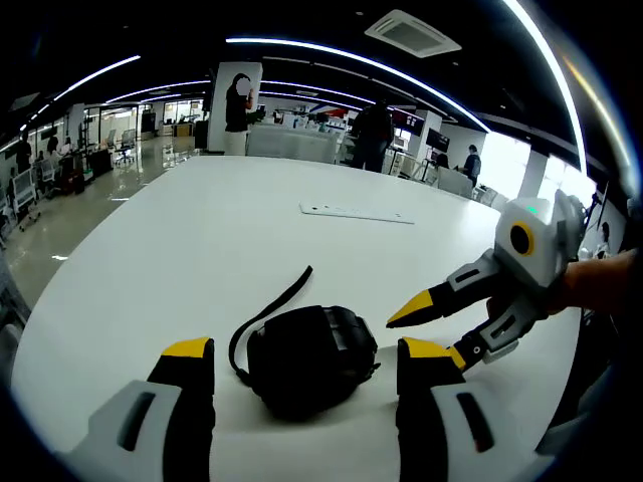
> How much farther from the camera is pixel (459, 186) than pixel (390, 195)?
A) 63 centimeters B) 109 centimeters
A)
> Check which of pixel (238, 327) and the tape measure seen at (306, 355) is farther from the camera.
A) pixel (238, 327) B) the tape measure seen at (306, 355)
A)
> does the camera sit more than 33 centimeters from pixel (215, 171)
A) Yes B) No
A)
